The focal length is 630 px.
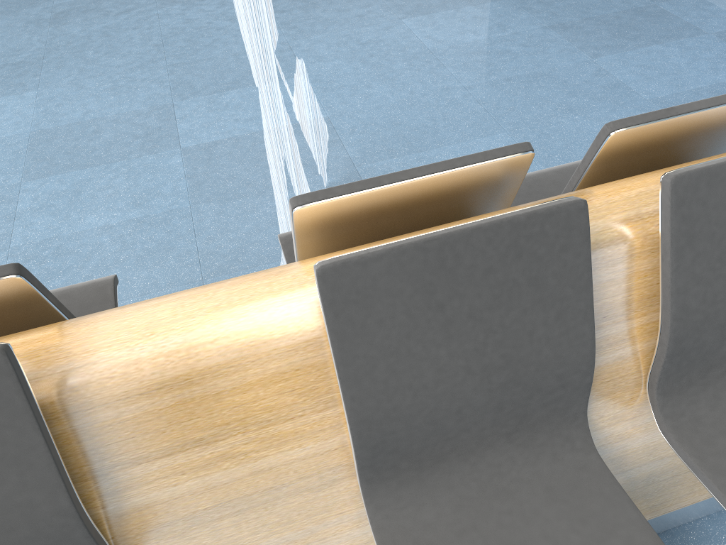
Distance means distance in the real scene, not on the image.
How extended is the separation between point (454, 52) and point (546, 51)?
509mm

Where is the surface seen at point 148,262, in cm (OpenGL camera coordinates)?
(-83, 4, -243)

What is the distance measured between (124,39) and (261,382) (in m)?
3.67

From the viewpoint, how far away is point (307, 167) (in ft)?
9.29

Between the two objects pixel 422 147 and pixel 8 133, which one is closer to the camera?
pixel 422 147

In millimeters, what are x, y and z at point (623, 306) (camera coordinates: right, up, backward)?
(526, -69, -1270)

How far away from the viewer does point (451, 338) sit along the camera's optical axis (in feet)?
3.64

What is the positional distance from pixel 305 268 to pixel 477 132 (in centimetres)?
200

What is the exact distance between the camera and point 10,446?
3.21ft

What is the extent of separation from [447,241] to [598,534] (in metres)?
0.62

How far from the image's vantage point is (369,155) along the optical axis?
2.86 meters

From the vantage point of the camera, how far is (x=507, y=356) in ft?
3.78

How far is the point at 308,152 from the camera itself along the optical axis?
2.92m

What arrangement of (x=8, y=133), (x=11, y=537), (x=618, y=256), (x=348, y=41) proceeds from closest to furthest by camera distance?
(x=11, y=537) < (x=618, y=256) < (x=8, y=133) < (x=348, y=41)

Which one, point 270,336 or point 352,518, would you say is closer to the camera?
point 270,336

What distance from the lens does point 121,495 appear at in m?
1.14

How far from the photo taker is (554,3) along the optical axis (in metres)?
3.99

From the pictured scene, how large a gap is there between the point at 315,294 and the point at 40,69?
353 cm

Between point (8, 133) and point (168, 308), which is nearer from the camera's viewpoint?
point (168, 308)

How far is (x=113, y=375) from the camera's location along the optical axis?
106 cm

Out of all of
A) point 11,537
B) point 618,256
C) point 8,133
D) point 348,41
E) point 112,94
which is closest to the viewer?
point 11,537

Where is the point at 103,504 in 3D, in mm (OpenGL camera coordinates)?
(-468, -419, -1134)

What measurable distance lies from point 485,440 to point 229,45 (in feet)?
10.9
